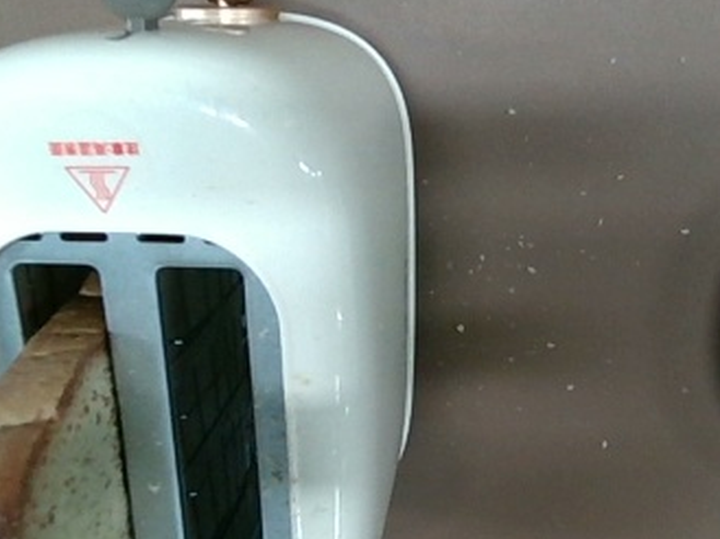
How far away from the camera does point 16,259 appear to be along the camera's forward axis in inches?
9.89

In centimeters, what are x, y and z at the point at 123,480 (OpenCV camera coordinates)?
(-7.3, 6.6, 27.1)

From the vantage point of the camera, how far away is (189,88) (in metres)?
0.229

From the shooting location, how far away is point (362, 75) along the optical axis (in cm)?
32.0

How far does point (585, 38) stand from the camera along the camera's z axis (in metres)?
0.358

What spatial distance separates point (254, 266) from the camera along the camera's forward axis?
23.8 cm

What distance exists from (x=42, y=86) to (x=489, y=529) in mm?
316

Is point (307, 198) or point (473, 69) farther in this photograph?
point (473, 69)

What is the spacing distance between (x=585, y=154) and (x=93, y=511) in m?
0.247

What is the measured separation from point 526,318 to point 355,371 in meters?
0.169

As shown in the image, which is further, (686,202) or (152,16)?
(686,202)

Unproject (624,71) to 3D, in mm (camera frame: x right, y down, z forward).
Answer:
(115, -86, 360)

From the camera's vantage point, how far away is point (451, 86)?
0.373 metres

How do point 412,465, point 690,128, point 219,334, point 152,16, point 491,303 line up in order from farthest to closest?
point 412,465 > point 491,303 > point 690,128 > point 219,334 > point 152,16

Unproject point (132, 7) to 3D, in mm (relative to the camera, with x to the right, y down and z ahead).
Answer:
(-63, -74, 247)

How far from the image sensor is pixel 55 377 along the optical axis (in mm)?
235

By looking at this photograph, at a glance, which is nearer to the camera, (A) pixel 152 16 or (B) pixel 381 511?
(A) pixel 152 16

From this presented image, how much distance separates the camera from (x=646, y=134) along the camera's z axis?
36.7 cm

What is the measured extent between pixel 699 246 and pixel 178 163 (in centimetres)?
25.3

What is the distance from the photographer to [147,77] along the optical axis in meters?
0.230

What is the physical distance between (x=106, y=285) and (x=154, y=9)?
3.13 inches

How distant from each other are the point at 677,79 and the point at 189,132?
0.228m

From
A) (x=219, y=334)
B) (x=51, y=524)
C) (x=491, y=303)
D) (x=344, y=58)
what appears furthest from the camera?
(x=491, y=303)
